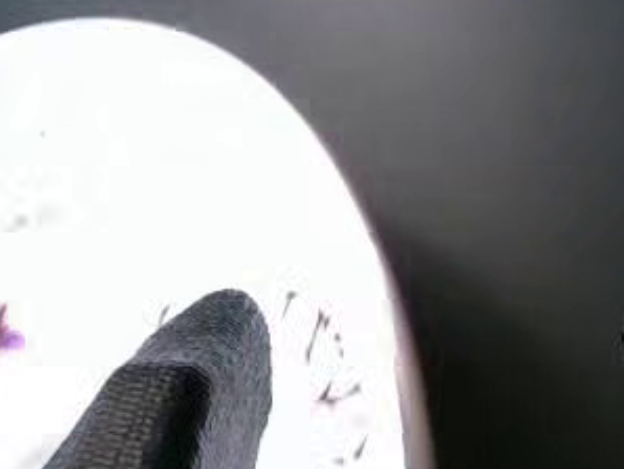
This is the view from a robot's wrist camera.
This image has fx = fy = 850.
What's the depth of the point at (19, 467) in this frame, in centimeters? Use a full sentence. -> The depth of the point at (19, 467) is 17.2 cm.
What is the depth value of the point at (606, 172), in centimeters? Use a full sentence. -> Seen from the camera, the point at (606, 172) lies at a depth of 14.3 cm.
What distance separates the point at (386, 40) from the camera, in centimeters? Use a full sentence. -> The point at (386, 40) is at a depth of 18.6 cm.
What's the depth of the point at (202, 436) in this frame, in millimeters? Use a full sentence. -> The distance between the lens and the point at (202, 436) is 72 mm.
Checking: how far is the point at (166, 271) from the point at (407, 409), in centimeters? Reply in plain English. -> Straight-line distance, the point at (166, 271) to the point at (407, 409): 8.8 cm.
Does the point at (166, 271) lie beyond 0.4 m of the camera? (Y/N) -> N.
